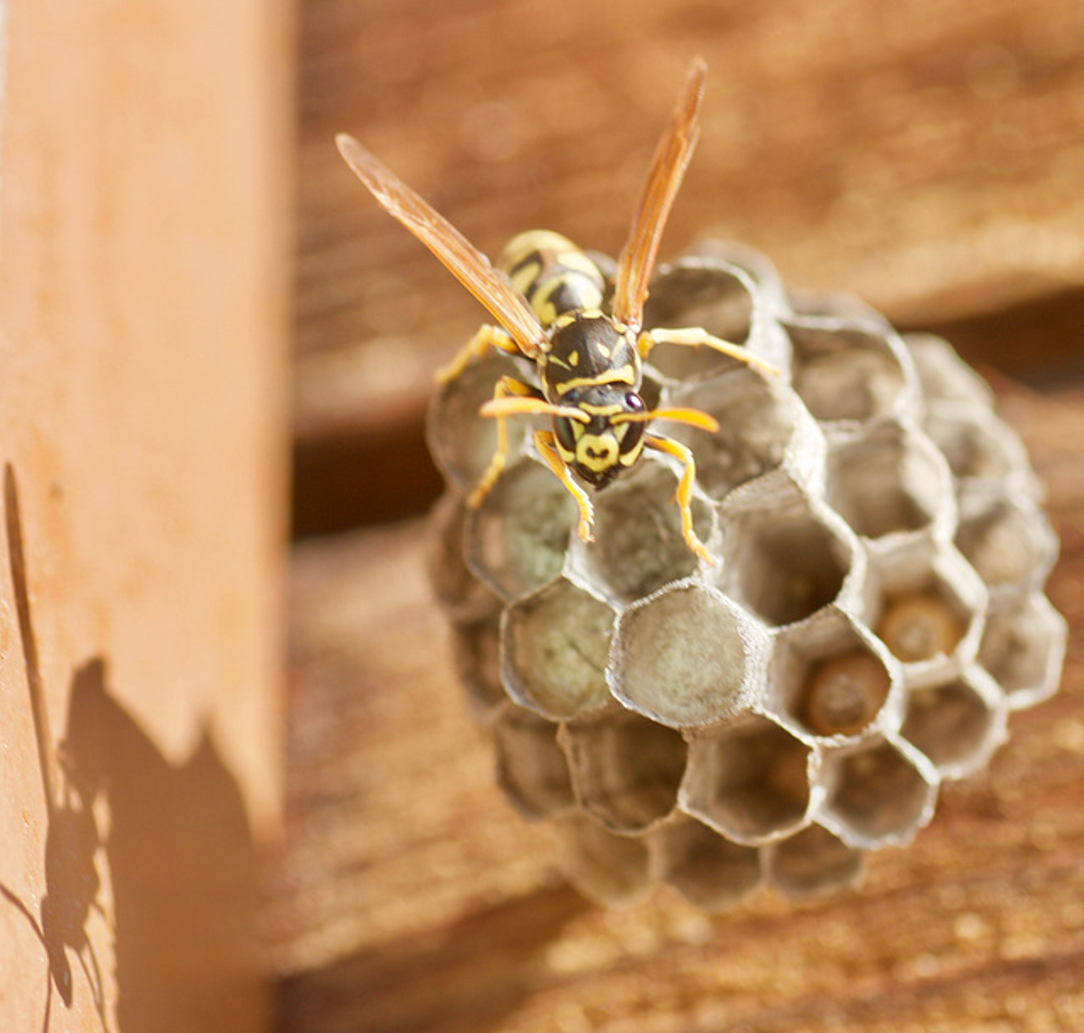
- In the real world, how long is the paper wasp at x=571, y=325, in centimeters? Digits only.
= 2.2
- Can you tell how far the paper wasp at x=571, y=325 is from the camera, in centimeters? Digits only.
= 7.4
